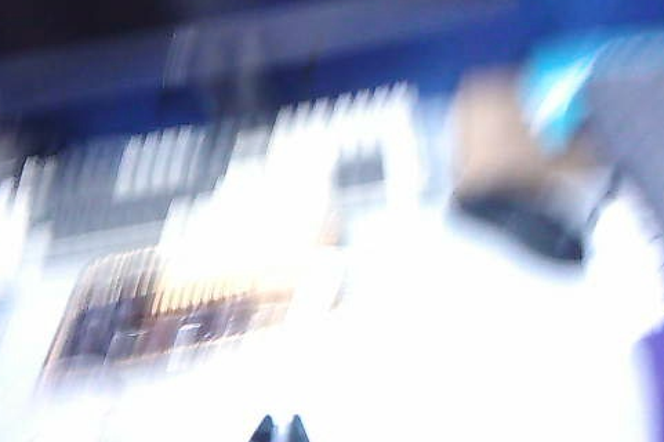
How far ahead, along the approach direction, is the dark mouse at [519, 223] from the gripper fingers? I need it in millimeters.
335 mm.
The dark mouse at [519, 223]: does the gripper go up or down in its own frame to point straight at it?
Down.
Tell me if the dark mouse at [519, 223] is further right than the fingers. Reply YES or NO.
YES.
